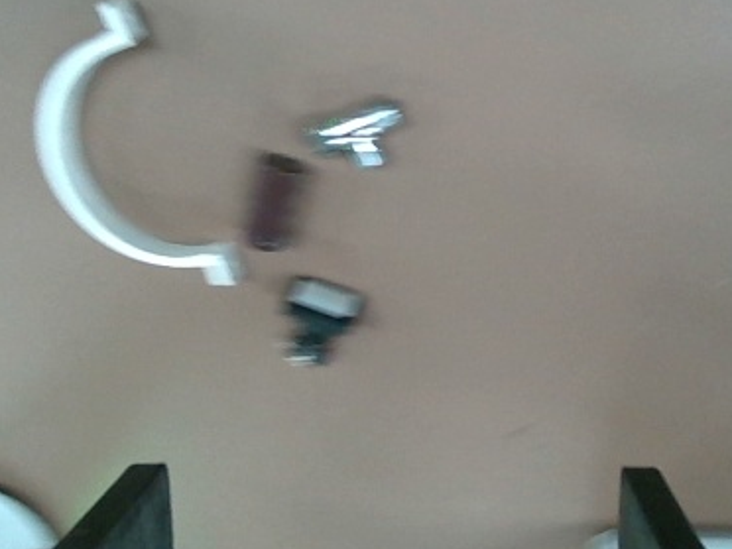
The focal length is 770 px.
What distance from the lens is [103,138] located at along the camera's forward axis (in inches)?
21.03

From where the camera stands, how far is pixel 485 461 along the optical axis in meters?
0.60

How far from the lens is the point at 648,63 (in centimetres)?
44.7

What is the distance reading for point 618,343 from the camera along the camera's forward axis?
1.754 feet

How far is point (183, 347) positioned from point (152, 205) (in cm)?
11.5

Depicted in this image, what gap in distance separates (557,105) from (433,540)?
37.4 cm

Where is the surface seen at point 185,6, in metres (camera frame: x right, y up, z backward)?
(-0.113, 0.170, -0.484)

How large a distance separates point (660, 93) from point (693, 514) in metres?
0.34

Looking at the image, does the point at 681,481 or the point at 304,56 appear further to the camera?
the point at 681,481

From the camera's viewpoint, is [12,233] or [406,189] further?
[12,233]

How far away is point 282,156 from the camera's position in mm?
515

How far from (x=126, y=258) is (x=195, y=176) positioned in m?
0.09

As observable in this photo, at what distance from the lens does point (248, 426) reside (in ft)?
2.04

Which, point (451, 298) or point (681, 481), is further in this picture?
point (681, 481)

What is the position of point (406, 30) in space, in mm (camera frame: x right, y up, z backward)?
(25, 152, -465)

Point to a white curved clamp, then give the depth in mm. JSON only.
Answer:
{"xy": [58, 140], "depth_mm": 522}

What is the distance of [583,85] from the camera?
46.0 centimetres

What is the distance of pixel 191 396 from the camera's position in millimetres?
617
